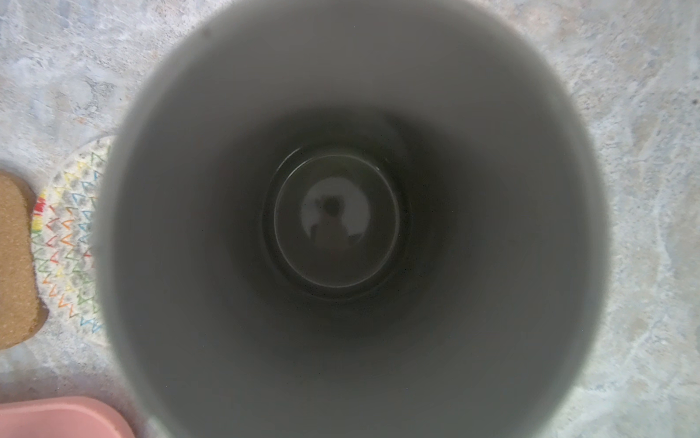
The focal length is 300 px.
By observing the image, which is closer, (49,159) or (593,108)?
(49,159)

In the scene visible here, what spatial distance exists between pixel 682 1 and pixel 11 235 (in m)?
0.396

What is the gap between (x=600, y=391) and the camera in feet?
0.602

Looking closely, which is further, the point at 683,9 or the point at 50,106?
the point at 683,9

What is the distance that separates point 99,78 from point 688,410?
38.6 cm

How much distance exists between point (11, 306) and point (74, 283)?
36 mm

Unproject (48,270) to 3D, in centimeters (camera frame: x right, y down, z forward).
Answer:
(-16.1, 2.6, 15.2)

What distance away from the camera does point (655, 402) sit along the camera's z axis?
186 millimetres

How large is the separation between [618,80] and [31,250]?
34.0 centimetres

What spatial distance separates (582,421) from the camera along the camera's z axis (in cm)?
18.4

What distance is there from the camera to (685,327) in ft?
0.608

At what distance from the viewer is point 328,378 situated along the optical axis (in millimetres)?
78

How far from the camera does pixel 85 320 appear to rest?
154 mm

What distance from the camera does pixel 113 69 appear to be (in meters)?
0.155

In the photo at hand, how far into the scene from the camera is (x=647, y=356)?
7.27 inches

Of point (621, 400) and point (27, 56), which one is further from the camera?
point (621, 400)

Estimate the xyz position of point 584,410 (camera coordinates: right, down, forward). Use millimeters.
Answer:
(141, 107, 183)

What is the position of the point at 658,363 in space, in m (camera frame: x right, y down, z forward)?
(0.186, 0.081, 0.185)

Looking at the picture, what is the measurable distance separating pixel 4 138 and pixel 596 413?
368 mm

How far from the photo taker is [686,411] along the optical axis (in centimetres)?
18.8

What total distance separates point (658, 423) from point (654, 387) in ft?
0.070
